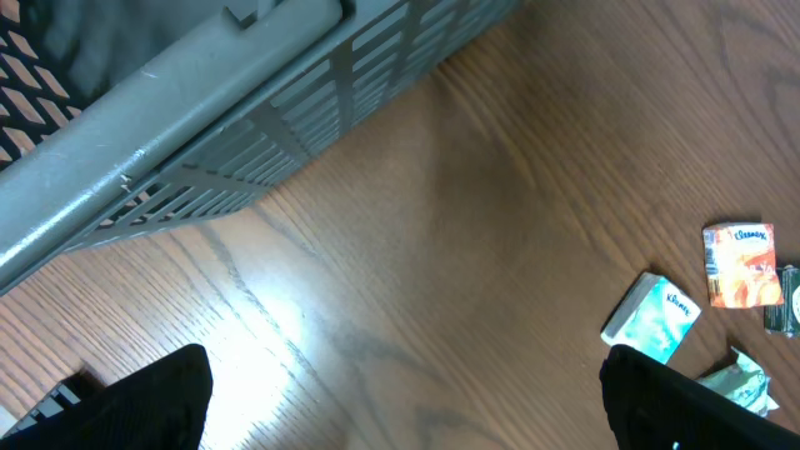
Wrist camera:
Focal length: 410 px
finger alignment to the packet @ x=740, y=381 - 30 cm to the right, 21 cm down
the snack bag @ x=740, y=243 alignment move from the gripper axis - 30 cm to the right, 10 cm down
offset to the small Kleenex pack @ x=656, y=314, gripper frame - 22 cm to the right, 15 cm down, 21 cm forward
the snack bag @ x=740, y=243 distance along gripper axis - 24 cm
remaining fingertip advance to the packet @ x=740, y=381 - 19 cm
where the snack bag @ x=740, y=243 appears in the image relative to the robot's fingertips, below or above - above
